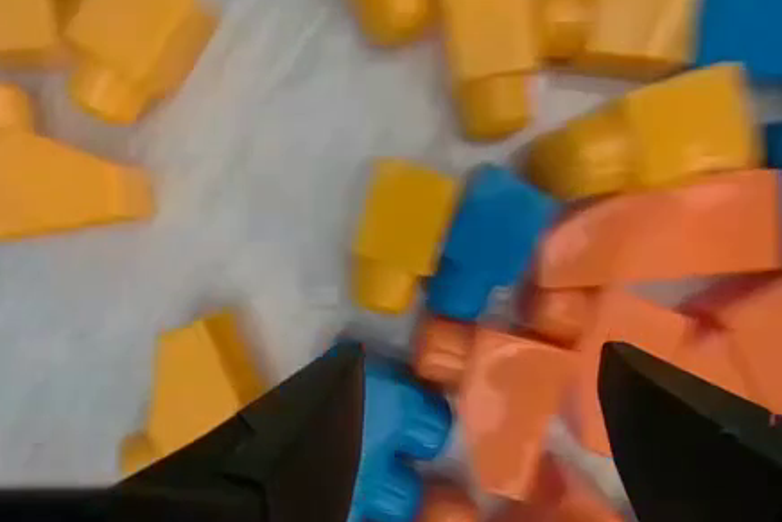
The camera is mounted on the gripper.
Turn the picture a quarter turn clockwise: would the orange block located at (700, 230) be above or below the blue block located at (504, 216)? Below.
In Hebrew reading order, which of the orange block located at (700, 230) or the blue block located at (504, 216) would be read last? The blue block.
